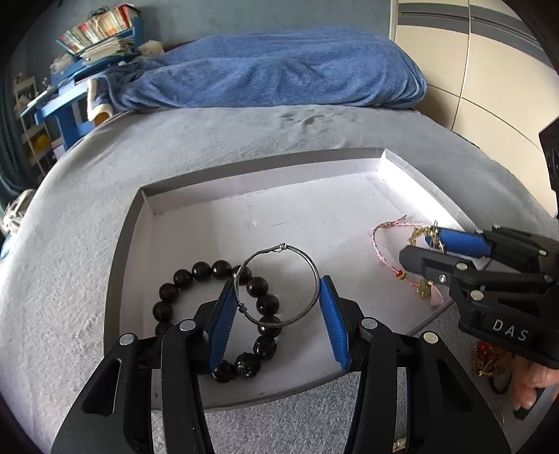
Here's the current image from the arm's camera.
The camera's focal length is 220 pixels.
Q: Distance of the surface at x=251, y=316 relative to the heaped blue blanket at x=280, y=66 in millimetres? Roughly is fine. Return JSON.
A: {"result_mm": 782}
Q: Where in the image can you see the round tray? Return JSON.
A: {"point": null}
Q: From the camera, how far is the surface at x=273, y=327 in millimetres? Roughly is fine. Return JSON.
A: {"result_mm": 114}
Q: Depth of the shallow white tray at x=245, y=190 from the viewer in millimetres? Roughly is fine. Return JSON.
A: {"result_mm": 219}
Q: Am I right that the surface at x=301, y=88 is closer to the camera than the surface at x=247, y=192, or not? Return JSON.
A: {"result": false}
